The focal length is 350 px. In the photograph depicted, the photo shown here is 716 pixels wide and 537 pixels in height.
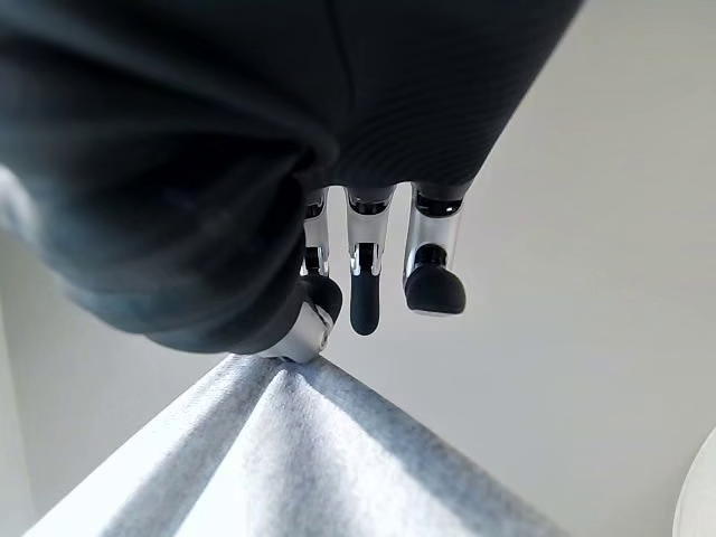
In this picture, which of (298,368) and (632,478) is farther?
(632,478)

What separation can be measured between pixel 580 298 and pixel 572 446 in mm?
198

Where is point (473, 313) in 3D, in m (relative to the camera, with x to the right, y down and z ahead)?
(0.176, 0.037, 0.469)

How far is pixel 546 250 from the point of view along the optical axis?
0.44 metres

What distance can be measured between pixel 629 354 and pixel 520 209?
0.22 meters

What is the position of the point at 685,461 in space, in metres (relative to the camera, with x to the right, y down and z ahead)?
(0.428, 0.219, 0.432)

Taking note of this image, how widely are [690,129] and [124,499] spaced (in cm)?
58.7

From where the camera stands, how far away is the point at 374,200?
5.06 inches

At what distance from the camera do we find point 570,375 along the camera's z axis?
17.98 inches

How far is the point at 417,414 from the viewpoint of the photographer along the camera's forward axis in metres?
0.50

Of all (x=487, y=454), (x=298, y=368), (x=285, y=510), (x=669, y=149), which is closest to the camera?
(x=285, y=510)

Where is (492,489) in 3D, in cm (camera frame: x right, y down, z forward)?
(3.3, 4.4, 7.6)

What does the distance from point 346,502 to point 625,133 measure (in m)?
0.52

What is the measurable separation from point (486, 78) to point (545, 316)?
466 mm

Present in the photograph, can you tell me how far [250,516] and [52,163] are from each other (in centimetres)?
7.5

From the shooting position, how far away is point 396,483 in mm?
78

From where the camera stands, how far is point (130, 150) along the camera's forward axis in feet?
0.15

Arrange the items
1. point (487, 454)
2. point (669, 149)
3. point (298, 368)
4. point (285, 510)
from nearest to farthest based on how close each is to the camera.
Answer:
1. point (285, 510)
2. point (298, 368)
3. point (669, 149)
4. point (487, 454)

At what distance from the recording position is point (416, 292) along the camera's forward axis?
5.32 inches

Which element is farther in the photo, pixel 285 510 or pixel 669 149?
pixel 669 149

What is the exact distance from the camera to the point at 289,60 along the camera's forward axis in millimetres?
50

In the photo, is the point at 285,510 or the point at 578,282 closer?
the point at 285,510

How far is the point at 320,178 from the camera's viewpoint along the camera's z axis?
3.15 inches
